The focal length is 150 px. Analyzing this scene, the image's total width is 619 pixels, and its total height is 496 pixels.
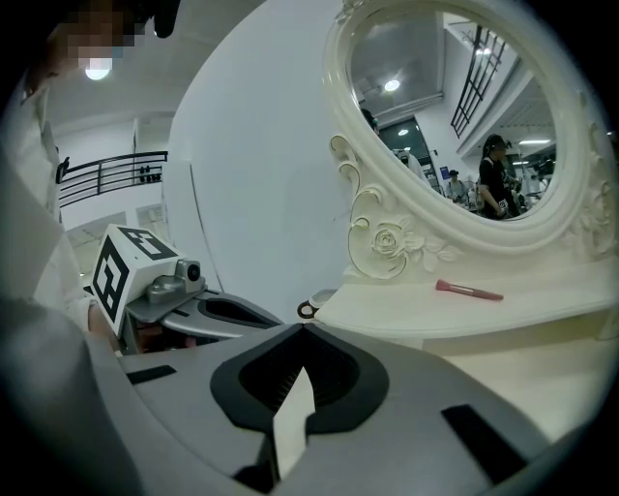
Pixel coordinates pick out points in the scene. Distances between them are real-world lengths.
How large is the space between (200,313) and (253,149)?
603mm

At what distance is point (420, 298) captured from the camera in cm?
19.4

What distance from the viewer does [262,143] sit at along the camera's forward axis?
1.489 ft

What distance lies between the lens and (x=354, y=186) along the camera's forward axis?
0.262m

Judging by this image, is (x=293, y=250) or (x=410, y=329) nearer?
(x=410, y=329)

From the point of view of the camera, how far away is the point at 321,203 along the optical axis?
0.368 meters

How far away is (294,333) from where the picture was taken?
3.53 inches

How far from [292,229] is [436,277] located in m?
0.390

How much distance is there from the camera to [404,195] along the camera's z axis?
202 millimetres

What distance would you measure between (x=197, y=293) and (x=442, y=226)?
0.344 meters

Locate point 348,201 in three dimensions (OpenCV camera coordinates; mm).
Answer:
(92, -113, 311)

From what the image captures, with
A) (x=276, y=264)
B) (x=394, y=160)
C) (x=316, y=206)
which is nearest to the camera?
(x=394, y=160)

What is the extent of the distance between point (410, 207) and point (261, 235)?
495 mm

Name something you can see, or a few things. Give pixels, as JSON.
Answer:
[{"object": "pink brush", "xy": [469, 291]}]

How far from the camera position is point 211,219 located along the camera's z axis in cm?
82.9

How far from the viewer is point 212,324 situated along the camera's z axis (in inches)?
3.70

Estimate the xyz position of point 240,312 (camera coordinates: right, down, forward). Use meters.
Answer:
(-0.070, 0.064, 0.137)

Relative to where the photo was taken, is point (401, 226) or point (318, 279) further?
point (318, 279)
